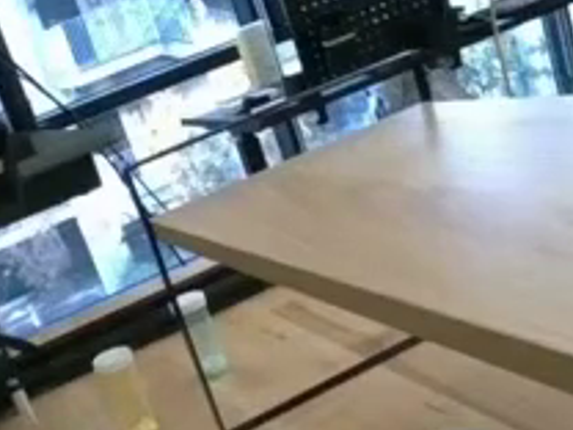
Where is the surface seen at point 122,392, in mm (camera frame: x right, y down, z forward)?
(-124, 134, 655)

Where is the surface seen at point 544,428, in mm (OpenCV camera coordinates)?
(131, 110, 462)

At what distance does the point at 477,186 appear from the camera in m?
0.38

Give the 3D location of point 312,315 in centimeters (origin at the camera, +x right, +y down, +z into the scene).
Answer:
(1.9, 8.1, 71.3)

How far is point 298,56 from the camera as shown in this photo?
245.6 cm

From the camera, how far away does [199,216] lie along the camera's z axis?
1.592 feet

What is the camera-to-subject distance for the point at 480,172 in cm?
39.8

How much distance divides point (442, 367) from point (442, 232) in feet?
0.82

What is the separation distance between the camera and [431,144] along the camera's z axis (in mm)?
481

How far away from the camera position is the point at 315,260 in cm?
34.4

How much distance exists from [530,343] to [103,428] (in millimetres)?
459

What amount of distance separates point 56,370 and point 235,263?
0.40m

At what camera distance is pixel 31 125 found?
5.073 ft

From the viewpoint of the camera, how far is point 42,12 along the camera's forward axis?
354.9 cm

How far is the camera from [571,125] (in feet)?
1.41
